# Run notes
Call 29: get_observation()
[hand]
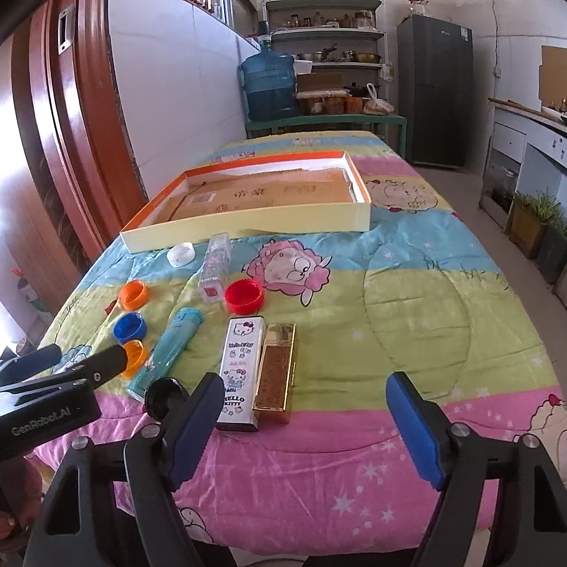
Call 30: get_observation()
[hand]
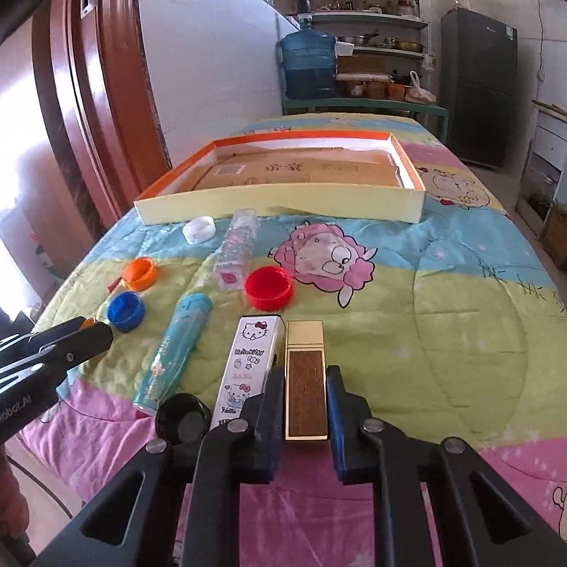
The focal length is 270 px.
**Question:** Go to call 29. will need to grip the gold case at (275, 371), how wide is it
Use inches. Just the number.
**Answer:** 0.8

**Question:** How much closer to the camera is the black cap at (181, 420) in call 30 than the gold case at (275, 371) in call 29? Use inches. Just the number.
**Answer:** 1.1

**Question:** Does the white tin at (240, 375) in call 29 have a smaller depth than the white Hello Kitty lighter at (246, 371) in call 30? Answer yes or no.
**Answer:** no

